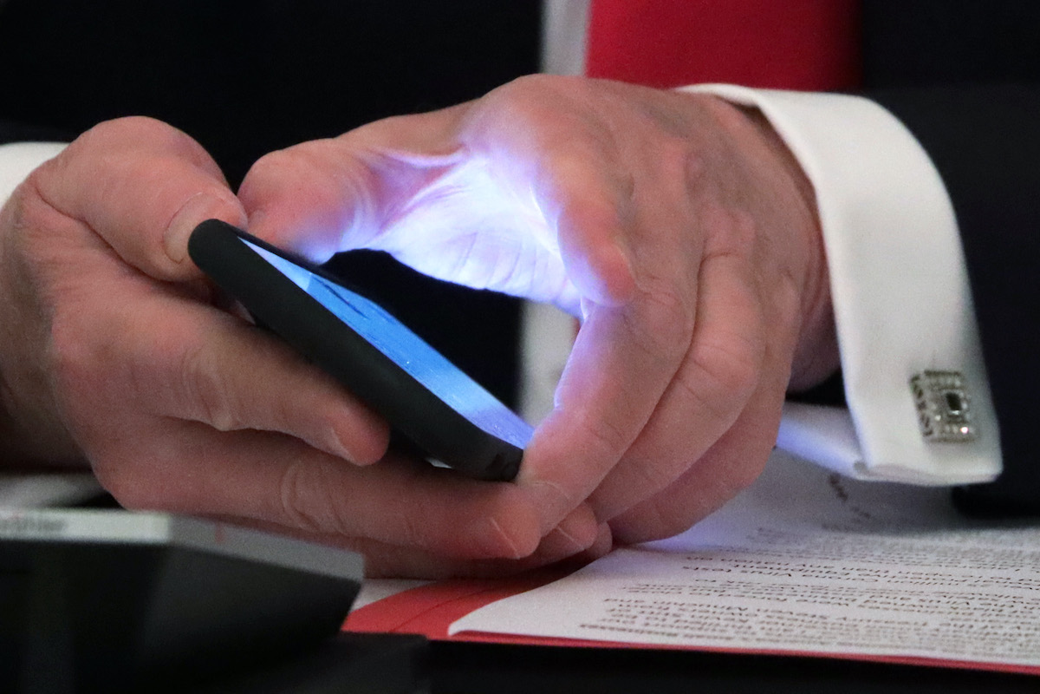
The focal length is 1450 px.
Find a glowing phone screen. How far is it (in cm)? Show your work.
Location: (407, 350)
Edges: (241, 238), (526, 440)
Size in pixels = √((526 - 241)² + (440 - 238)²) = 349 px
Actual size ≈ 8.1 cm
Distance = focal length · actual size / size in pixels = 1450 · 8.1 / 349 = 33.7 cm
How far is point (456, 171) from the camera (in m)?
0.40
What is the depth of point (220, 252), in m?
0.28
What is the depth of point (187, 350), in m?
0.33
